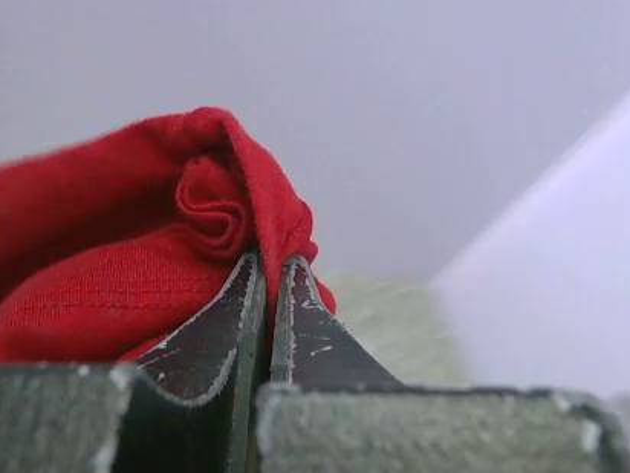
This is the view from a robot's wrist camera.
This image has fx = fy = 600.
Q1. Guess how far the spot at pixel column 453, row 306 is from the lens. Tell me briefly.
A1. Maybe 45.0 in.

Q2. The red cloth at pixel column 109, row 260 or the spot at pixel column 441, row 92: which one is nearer the camera? Answer in a sentence.
A2. The nearer one is the red cloth at pixel column 109, row 260.

Q3. What distance is the spot at pixel column 607, row 397 from the camera at? Tell me briefly.
A3. 35.3 in or so.

Q4. What's the distance to the spot at pixel column 554, row 369 from the camera position? Answer in a sentence.
A4. That's 38.0 in.

Q5. Of the two, the spot at pixel column 176, row 288 and the spot at pixel column 379, row 22, which is closest to the camera? Tell me briefly.
A5. The spot at pixel column 176, row 288.

Q6. 10 in: is the spot at pixel column 222, row 224 farther than that from the camera? Write 1 for yes and 0 for no.
A6. 0

